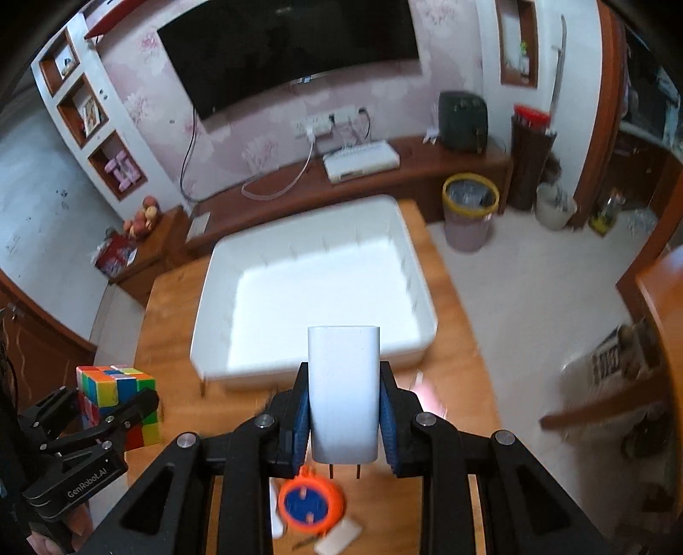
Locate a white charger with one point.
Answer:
(344,393)

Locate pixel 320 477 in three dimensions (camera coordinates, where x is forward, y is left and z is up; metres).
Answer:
(0.252, 0.029, -0.200)

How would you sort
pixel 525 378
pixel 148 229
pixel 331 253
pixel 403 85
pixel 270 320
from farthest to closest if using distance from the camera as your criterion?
pixel 148 229 → pixel 403 85 → pixel 525 378 → pixel 331 253 → pixel 270 320

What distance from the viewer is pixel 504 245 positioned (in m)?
1.144

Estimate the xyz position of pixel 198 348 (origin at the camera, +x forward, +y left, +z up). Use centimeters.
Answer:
(31.4, 20.0, -6.2)

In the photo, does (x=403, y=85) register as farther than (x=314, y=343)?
Yes

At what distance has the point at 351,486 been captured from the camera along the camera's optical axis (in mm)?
262

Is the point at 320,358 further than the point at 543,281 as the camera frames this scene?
No

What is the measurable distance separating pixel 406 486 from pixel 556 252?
1.399m

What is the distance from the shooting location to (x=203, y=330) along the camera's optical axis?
335mm

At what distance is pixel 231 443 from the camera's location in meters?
0.065

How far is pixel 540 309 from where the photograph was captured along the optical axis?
3.087 feet

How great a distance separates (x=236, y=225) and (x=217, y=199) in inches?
14.71

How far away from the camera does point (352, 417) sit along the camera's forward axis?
0.093m

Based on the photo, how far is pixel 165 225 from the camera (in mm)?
1084

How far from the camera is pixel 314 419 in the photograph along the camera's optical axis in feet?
0.307

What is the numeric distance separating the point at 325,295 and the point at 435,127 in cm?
129.8

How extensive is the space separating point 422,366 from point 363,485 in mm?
169
